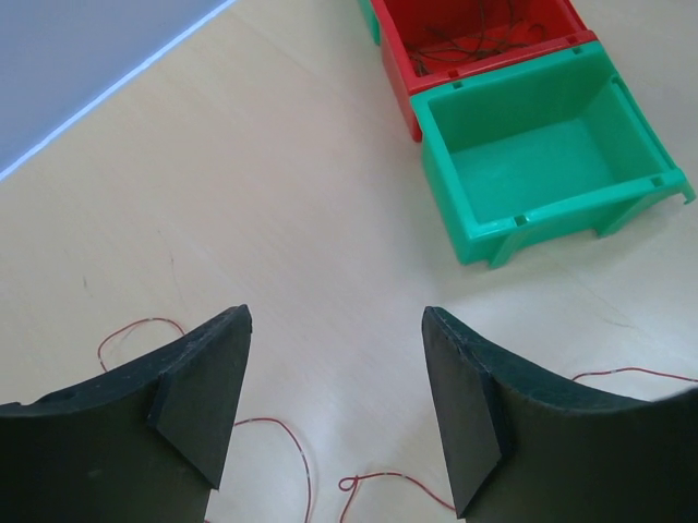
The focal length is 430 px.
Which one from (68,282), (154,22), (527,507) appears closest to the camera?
(527,507)

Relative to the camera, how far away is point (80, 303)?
1.187 feet

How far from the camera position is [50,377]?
0.343 meters

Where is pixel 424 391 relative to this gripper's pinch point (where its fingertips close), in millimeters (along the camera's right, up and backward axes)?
(59, -74, -161)

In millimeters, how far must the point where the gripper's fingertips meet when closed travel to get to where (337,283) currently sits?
195

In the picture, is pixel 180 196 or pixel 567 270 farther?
pixel 180 196

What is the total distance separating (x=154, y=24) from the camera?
424 millimetres

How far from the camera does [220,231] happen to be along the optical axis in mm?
370

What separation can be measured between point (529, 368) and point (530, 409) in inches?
1.14

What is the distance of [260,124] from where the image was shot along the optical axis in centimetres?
40.3

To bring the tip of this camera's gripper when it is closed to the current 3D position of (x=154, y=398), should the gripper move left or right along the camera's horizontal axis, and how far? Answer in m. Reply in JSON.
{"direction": "left", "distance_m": 0.032}

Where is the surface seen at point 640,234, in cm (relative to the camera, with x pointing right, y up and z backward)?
(22.6, 2.6, -33.1)

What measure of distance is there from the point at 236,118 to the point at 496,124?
0.785 feet

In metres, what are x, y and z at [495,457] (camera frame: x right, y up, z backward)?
(0.026, -0.035, -0.077)

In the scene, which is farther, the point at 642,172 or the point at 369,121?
the point at 369,121

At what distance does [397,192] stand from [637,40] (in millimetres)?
268

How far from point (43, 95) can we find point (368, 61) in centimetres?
30.8

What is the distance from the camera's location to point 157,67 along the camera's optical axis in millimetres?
440

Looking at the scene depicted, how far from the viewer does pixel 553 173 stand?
0.353 metres

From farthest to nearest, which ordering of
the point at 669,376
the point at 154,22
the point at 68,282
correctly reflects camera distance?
the point at 154,22
the point at 68,282
the point at 669,376

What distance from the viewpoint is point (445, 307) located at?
329mm

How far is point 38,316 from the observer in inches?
14.23

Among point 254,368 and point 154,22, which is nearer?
point 254,368

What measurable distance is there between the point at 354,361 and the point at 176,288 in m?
0.163

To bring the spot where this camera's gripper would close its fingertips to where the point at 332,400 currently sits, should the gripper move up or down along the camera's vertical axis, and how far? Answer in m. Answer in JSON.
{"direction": "down", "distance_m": 0.082}

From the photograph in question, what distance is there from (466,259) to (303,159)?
0.171 metres

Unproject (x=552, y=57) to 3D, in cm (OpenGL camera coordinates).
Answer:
(14.5, 15.2, -30.5)
